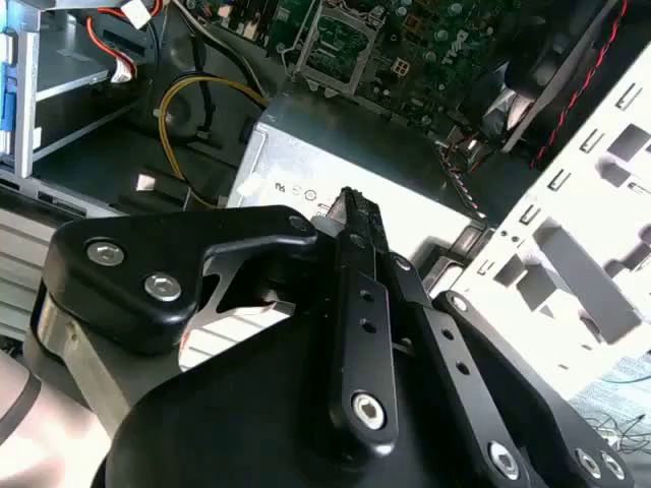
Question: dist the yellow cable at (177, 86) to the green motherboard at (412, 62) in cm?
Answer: 17.8 centimetres

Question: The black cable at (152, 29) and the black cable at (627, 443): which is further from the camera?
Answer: the black cable at (627, 443)

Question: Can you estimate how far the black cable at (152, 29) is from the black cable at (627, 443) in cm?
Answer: 267.8 centimetres

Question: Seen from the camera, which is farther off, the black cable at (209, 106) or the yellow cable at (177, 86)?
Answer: the black cable

